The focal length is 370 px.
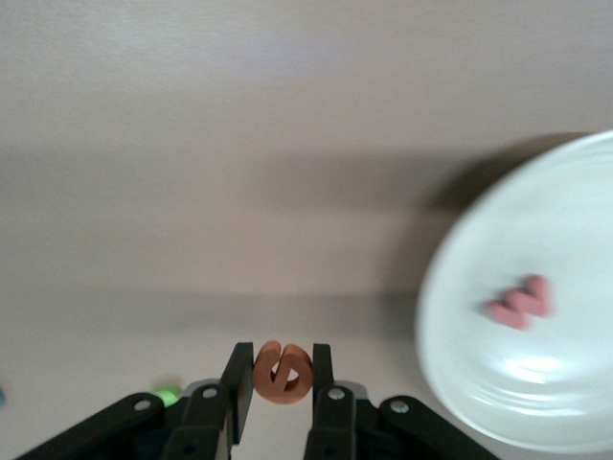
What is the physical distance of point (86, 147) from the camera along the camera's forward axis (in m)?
0.199

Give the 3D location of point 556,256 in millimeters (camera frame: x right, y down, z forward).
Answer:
(142, 14, 210)

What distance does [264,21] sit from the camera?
17.7cm

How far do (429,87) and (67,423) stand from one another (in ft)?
1.070

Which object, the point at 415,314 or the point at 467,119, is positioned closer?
the point at 467,119

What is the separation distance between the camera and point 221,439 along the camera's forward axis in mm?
96

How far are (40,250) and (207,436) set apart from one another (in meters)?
0.191

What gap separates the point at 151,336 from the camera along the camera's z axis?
9.42 inches

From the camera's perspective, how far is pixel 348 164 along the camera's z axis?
0.654 ft

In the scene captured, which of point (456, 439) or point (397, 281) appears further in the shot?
point (397, 281)

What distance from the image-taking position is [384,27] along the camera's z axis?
177 mm

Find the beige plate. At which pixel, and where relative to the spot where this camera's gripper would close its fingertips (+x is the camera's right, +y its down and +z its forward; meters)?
(556, 231), offset (0.148, -0.060, 0.041)

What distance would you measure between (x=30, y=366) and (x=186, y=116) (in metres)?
0.204

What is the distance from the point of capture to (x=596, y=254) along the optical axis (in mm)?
209

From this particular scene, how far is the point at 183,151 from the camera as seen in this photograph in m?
0.199

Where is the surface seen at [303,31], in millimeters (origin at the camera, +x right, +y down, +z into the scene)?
(-3, -97, 178)

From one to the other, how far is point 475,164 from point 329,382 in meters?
0.139

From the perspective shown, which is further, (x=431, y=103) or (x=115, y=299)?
(x=115, y=299)
